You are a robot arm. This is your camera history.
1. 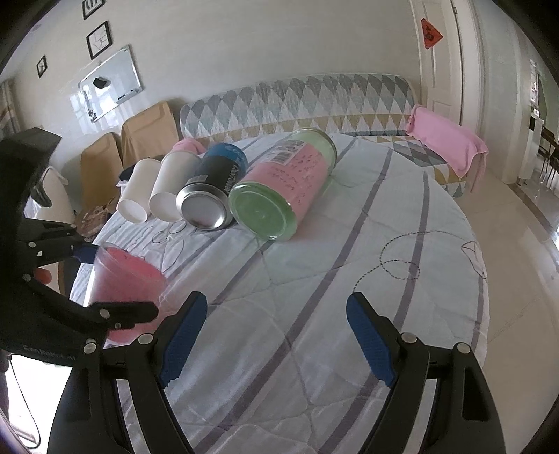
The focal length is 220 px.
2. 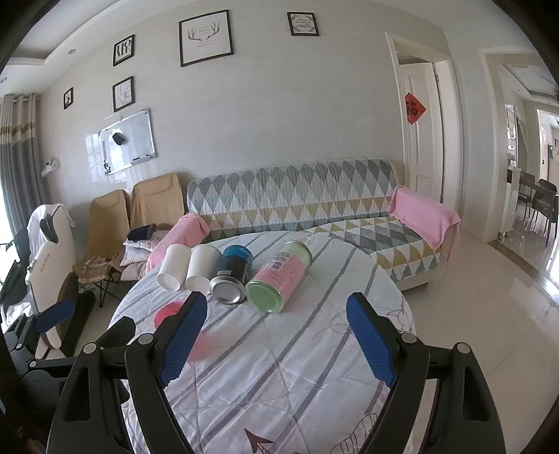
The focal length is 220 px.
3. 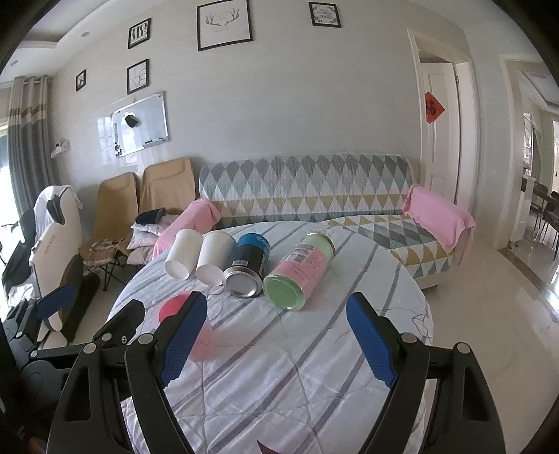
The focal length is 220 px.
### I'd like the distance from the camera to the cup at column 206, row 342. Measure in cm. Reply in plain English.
Estimated at 24.4 cm.

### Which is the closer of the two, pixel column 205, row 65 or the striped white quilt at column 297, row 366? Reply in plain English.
The striped white quilt at column 297, row 366 sits closer.

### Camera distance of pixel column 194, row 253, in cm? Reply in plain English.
38.8 cm or so.

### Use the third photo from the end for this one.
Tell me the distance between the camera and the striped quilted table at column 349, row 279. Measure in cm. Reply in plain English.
15.1 cm or so.

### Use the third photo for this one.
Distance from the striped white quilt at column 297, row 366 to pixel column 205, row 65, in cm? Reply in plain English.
Straight line: 178.1 cm.

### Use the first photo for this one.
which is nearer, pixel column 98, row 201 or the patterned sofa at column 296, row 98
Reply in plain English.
The patterned sofa at column 296, row 98 is closer.

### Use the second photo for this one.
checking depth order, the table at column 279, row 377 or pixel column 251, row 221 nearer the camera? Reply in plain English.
The table at column 279, row 377 is closest.

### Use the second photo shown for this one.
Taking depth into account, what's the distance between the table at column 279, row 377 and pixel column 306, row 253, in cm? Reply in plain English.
The distance is about 22.4 cm.

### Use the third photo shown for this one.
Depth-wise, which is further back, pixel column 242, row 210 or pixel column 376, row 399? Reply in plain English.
It's pixel column 242, row 210.

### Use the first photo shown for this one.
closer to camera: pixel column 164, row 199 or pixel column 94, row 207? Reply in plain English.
Pixel column 164, row 199 is closest.

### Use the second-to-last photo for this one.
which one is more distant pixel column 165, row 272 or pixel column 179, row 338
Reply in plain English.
Pixel column 165, row 272 is the more distant one.

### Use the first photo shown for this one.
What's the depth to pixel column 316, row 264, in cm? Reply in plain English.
The camera is 16.8 cm from pixel column 316, row 264.

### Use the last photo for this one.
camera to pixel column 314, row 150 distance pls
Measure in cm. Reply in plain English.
I'd say 146.0 cm.

